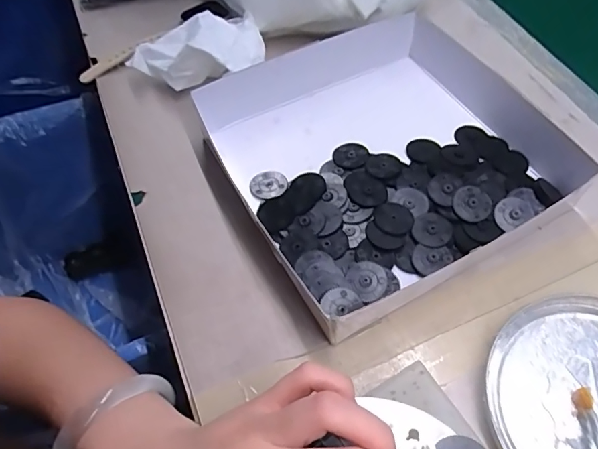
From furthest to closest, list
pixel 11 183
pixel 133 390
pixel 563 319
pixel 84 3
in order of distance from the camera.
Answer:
pixel 11 183, pixel 84 3, pixel 563 319, pixel 133 390

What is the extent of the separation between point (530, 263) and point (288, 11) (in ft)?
0.924

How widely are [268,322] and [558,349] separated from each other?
0.576 ft

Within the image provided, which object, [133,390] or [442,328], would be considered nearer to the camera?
[133,390]

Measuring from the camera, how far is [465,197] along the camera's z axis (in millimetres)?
299

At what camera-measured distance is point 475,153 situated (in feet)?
1.090

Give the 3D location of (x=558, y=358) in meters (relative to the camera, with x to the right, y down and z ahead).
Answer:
(0.154, 0.080, 0.244)

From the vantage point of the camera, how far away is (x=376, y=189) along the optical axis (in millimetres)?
314

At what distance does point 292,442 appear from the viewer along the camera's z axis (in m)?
0.154

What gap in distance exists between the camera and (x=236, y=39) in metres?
0.373

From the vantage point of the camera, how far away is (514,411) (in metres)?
0.229

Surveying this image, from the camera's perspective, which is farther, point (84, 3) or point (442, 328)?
point (84, 3)

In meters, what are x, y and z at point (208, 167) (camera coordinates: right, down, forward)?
(-0.066, -0.040, 0.337)

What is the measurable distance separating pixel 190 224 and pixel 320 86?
0.166 m

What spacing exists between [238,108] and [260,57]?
0.042m

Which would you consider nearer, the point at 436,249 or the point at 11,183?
the point at 436,249

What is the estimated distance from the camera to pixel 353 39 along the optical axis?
0.371m

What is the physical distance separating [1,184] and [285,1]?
544 mm

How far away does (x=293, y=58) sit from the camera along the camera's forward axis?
358 millimetres

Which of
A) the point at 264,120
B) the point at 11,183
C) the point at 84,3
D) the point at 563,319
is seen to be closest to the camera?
the point at 563,319

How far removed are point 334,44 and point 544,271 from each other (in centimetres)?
23.5

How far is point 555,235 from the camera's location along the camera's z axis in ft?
0.967

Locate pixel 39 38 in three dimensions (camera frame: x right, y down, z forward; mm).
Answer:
(-544, -388, 1020)
